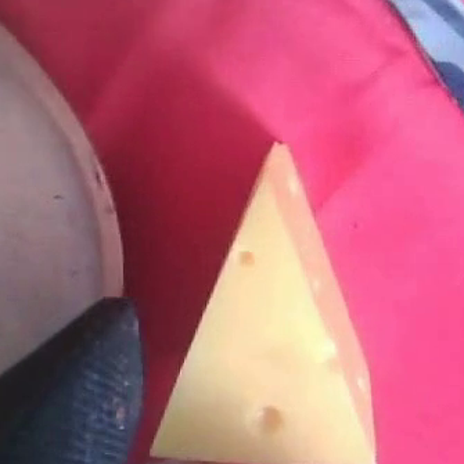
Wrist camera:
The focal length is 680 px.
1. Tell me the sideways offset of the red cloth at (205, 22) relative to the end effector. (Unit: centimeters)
My estimate is 2.6 cm to the left.
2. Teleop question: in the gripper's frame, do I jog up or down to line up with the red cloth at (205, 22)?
It's up.
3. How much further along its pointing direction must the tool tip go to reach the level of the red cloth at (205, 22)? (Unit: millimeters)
Roughly 54 mm ahead of the tips.
